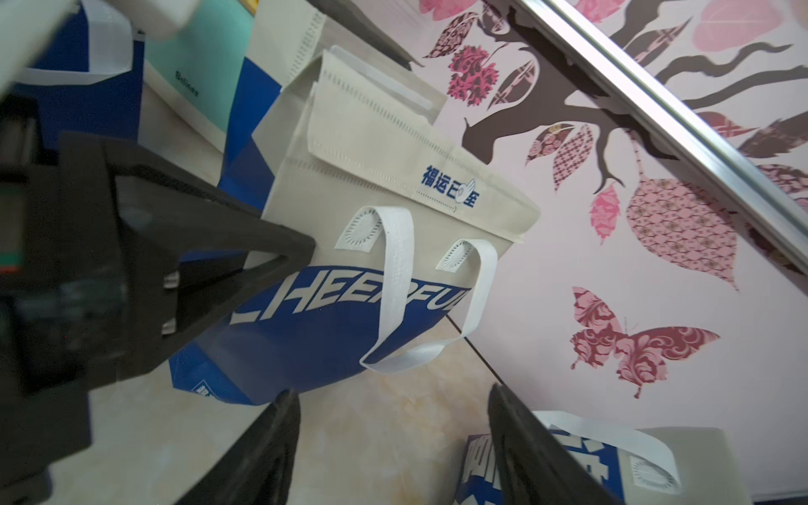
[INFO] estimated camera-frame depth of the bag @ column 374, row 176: 14 centimeters.
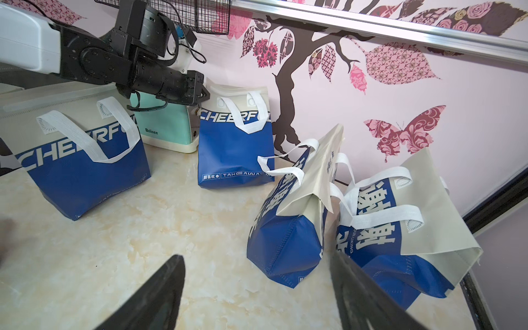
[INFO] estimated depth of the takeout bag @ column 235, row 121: 49 centimeters.
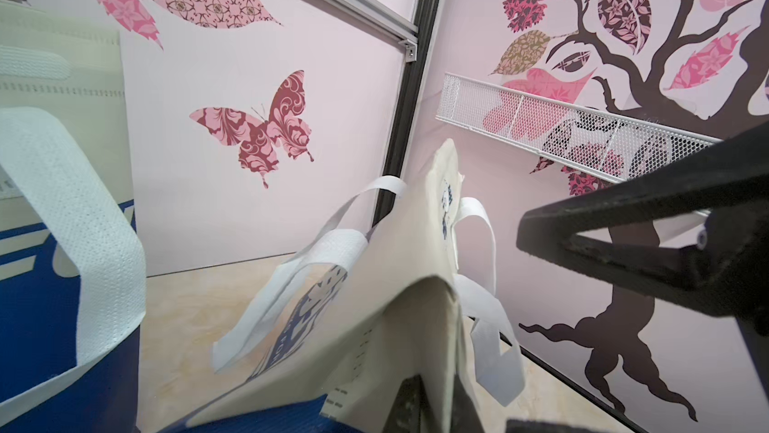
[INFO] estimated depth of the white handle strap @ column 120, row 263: 14 centimeters.
